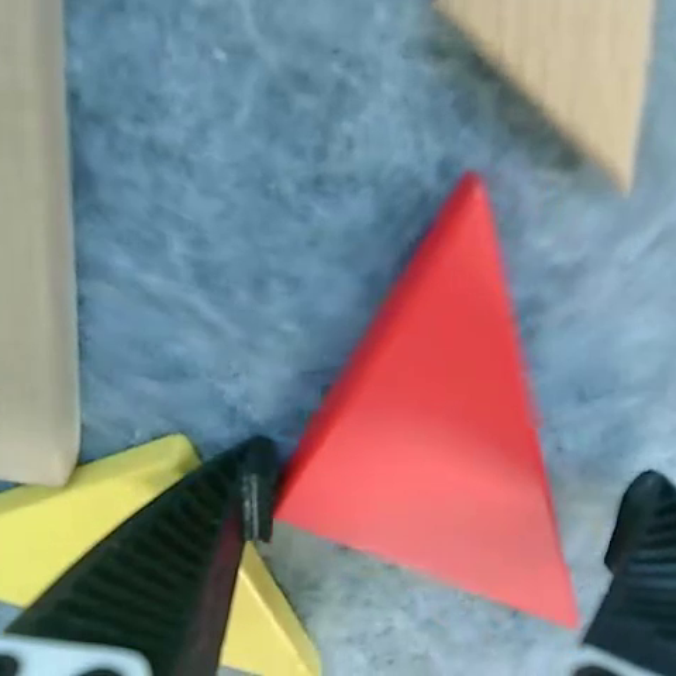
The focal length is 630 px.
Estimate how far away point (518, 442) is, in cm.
10.4
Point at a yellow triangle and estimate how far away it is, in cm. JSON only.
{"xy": [0, 548], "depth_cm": 12.1}
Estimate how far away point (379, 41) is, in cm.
8.4
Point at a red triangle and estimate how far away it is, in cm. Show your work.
Position in the image: (416, 468)
Opposite edges: (299, 448), (528, 399)
Size in the image = √((528 − 299)² + (448 − 399)²) = 234 px
Actual size ≈ 4.0 cm
Distance from the camera = focal length × actual size ÷ size in the image = 630 × 4.0 ÷ 234 = 10.8 cm
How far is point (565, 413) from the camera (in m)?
0.113
